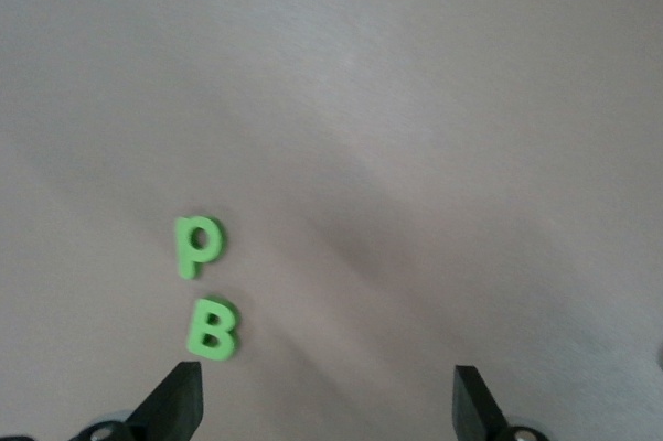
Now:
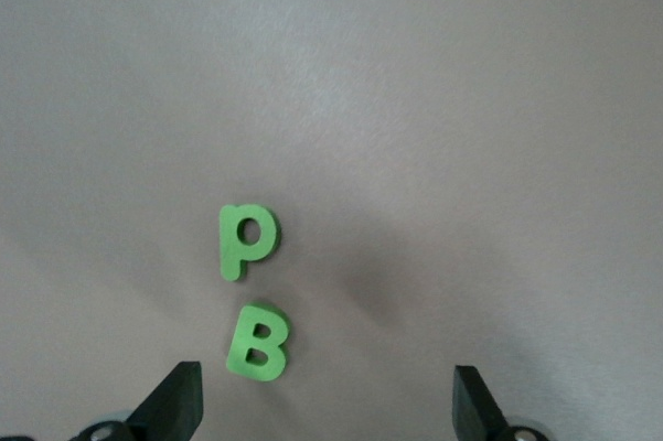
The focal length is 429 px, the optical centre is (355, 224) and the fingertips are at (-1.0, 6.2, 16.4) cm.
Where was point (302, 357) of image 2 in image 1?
[250, 341]
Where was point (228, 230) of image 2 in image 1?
[182, 238]
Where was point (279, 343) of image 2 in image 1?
[229, 330]
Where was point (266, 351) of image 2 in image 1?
[218, 336]
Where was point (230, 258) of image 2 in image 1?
[185, 260]
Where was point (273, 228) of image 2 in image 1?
[219, 236]
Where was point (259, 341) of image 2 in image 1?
[212, 328]
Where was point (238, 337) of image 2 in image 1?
[195, 325]
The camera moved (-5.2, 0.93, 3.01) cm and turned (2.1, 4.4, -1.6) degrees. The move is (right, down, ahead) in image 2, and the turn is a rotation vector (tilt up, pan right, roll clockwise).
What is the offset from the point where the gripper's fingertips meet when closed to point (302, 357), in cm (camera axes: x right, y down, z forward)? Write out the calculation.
Same point in image 1: (250, 341)
Lens distortion: small
Without the rotation = (250, 341) rotated by (-2.1, -4.4, 1.6) degrees = (209, 357)
Disparity in x = 209 - 302 = -93 px
Pixels from centre = 209 - 355 = -146 px
Depth = (focal length · move right - pixels from centre · move ahead) / disparity = (429 · (-5.2) - (-146) · 3.01) / (-93) = (-2230.8 - (-439.46)) / (-93) = -1791.34 / (-93) = 19.3 cm
Right of the camera = (x - centre x) · depth / focal length = (302 - 355) · 19.3 / 429 = -2.4 cm
Down from the camera = (y - centre y) · depth / focal length = (357 - 224) · 19.3 / 429 = 6.0 cm
Offset = (right, down, depth) - fingertips = (-2.4, 6.0, 19.3) - (-1.0, 6.2, 16.4) = (-1.4, -0.2, 2.9) cm
Between the fingers? no
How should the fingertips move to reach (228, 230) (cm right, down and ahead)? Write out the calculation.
Same point in image 1: (182, 238)
Lens distortion: small
Without the rotation = (182, 238) rotated by (-2.1, -4.4, 1.6) degrees = (141, 249)
Disparity in x = 141 - 228 = -87 px
Pixels from centre = 141 - 355 = -214 px
Depth = (focal length · move right - pixels from centre · move ahead) / disparity = (429 · (-5.2) - (-214) · 3.01) / (-87) = (-2230.8 - (-644.14)) / (-87) = -1586.66 / (-87) = 18.2 cm
Right of the camera = (x - centre x) · depth / focal length = (228 - 355) · 18.2 / 429 = -5.4 cm
Down from the camera = (y - centre y) · depth / focal length = (230 - 224) · 18.2 / 429 = 0.3 cm
Offset = (right, down, depth) - fingertips = (-5.4, 0.3, 18.2) - (-1.0, 6.2, 16.4) = (-4.4, -5.9, 1.8) cm
Between the fingers? no
